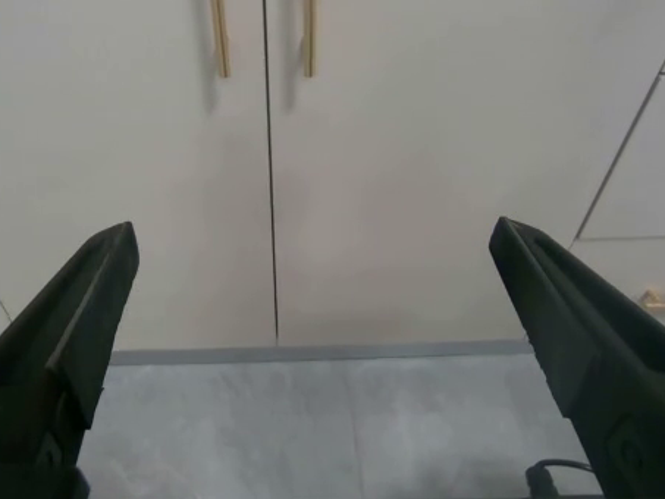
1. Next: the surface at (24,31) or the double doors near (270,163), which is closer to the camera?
The surface at (24,31).
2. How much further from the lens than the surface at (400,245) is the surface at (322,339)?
Approximately 0.120 meters.
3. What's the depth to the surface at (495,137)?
Approximately 0.562 meters.
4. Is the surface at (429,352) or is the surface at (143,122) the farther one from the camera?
The surface at (429,352).
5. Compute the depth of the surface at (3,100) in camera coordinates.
Approximately 0.469 meters.
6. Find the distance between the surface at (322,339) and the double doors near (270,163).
Approximately 0.337 meters.
